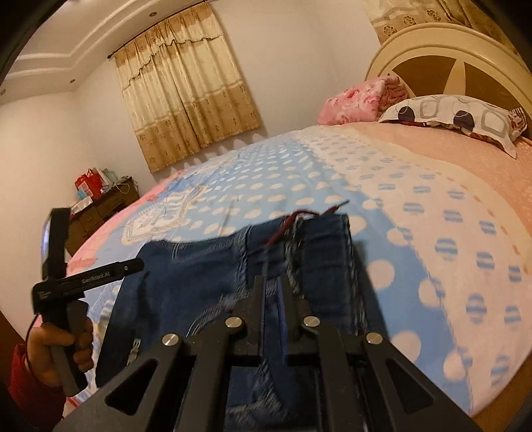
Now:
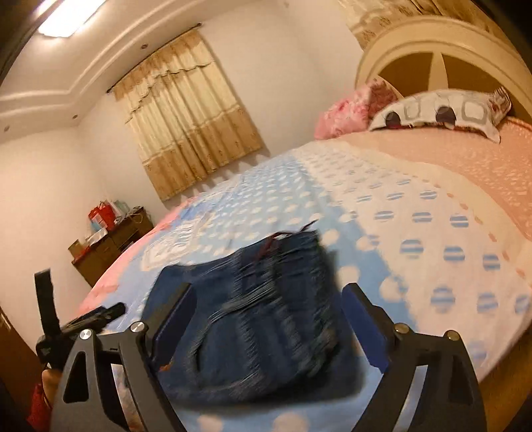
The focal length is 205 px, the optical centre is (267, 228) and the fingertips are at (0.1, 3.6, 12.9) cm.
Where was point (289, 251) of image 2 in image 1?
[314, 236]
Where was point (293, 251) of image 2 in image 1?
[319, 237]
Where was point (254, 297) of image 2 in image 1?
[266, 293]
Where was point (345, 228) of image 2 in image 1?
[372, 216]
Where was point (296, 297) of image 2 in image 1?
[323, 298]
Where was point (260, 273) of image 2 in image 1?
[274, 262]
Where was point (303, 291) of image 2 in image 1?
[334, 290]
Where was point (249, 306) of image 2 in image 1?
[259, 306]
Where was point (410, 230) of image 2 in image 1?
[443, 228]
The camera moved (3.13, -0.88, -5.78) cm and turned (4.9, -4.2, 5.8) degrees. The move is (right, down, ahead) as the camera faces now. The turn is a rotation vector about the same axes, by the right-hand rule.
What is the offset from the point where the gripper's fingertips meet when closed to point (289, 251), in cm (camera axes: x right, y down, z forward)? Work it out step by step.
In image 1: (314, 236)
Lens distortion: small
Corrected for the turn = (314, 236) rotated by (-4.9, 4.2, -5.8) degrees = (332, 248)
Parallax in x = 332 − 289 = 43 px
Pixels from centre = 332 − 267 = 65 px
Depth = (focal length × move right − pixels from centre × move ahead) / parallax = (205 × 3.13 − 65 × (-5.78)) / 43 = (641.65 − (-375.7)) / 43 = 1017.35 / 43 = 23.7 cm
Right of the camera = (x − centre x) × depth / focal length = (289 − 267) × 23.7 / 205 = 2.5 cm
Down from the camera = (y − centre y) × depth / focal length = (251 − 228) × 23.7 / 205 = 2.7 cm
From the fingertips = (right, down, depth) − fingertips = (2.5, 2.7, 23.7) − (0.1, 3.6, 12.9) = (2.4, -0.9, 10.8) cm
Between the fingers? no
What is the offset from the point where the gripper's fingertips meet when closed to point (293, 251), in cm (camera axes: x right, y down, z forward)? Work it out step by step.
In image 1: (319, 237)
Lens distortion: small
Corrected for the turn = (319, 237) rotated by (-4.9, 4.2, -5.8) degrees = (337, 249)
Parallax in x = 337 − 293 = 44 px
Pixels from centre = 337 − 267 = 70 px
Depth = (focal length × move right − pixels from centre × move ahead) / parallax = (205 × 3.13 − 70 × (-5.78)) / 44 = (641.65 − (-404.6)) / 44 = 1046.25 / 44 = 23.8 cm
Right of the camera = (x − centre x) × depth / focal length = (293 − 267) × 23.8 / 205 = 3.0 cm
Down from the camera = (y − centre y) × depth / focal length = (251 − 228) × 23.8 / 205 = 2.7 cm
From the fingertips = (right, down, depth) − fingertips = (3.0, 2.7, 23.8) − (0.1, 3.6, 12.9) = (2.9, -0.9, 10.9) cm
Between the fingers? no
